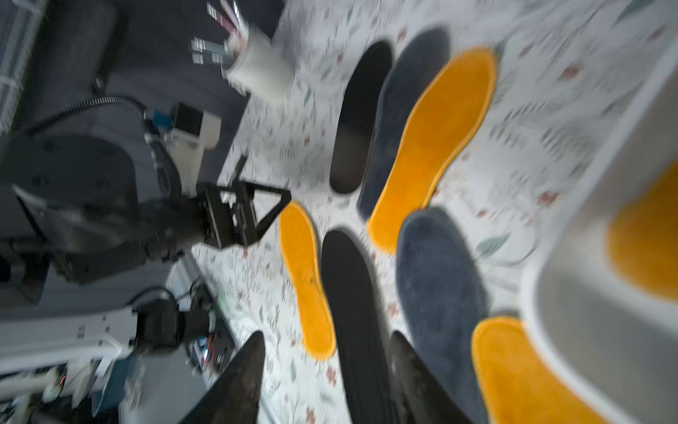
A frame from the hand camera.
If the dark grey insole seen at column 424, row 56 were slid straight toward the orange insole seen at column 526, row 396, would it move left or right across the image? right
After a horizontal flip of this photo, the gripper would be on which side of the orange-yellow insole seen at column 446, row 118: right or left? right
To touch the orange insole seen at column 526, row 396 and then the black insole seen at column 358, row 108, should the gripper travel to the right or left? left
In a nearest-first ordering of the orange insole seen at column 526, row 396 and the black insole seen at column 358, row 108 by distance from the camera, would placing the black insole seen at column 358, row 108 first be correct or wrong? wrong
For which would a laser rangefinder at the camera measure a longer light flight time: the orange insole seen at column 526, row 396 or the black insole seen at column 358, row 108? the black insole
